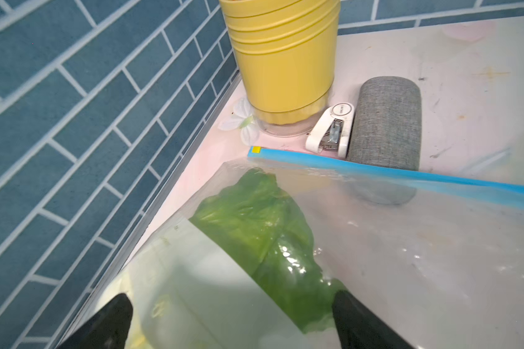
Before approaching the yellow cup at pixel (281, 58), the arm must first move 2 in right and 4 in up.
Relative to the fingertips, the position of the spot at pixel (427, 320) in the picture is lower.
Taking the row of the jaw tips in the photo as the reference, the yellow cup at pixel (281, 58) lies above it.
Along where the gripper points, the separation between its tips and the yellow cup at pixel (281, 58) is 6 in.
